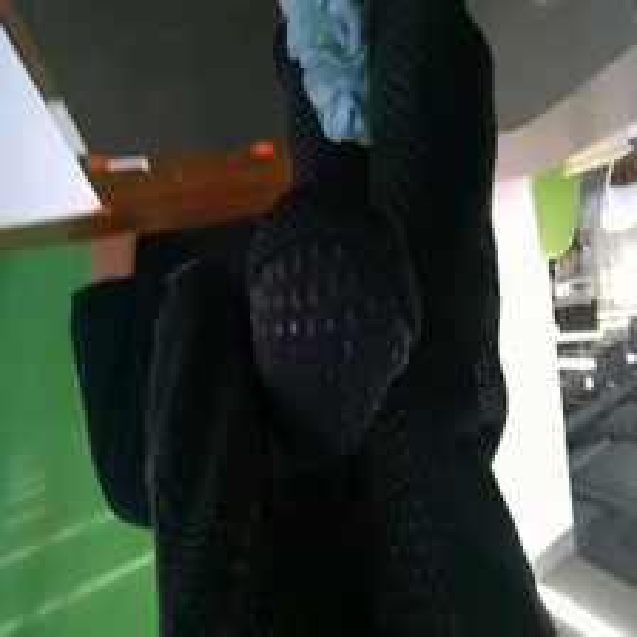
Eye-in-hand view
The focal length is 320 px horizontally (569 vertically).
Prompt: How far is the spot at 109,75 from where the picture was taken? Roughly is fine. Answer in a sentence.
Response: I'd say 17 cm.

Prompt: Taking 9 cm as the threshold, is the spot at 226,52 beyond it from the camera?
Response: Yep

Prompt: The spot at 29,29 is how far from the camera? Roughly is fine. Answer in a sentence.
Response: It's 14 cm away.

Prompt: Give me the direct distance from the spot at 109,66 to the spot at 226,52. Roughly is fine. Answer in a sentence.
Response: That's roughly 6 cm.

